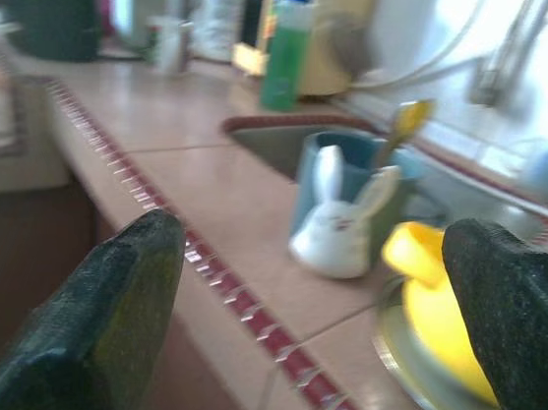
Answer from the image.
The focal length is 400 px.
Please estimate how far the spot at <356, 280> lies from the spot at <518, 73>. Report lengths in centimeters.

Looks like 51.0 cm.

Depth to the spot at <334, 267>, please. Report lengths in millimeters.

The depth is 285 mm.

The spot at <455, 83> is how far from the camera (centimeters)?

About 68.0 cm.

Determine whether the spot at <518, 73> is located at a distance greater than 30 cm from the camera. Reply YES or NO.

YES

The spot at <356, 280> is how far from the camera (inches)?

It's about 11.9 in away.

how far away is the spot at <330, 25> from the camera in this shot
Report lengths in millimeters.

About 708 mm.

